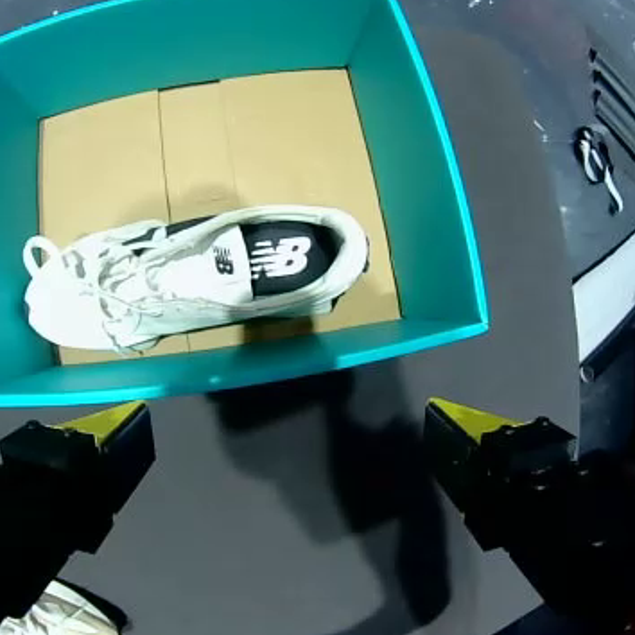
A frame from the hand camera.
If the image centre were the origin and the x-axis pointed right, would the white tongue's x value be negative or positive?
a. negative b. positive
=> a. negative
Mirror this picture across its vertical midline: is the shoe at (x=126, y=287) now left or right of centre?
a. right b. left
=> a. right
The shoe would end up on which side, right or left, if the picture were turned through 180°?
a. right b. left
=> a. right
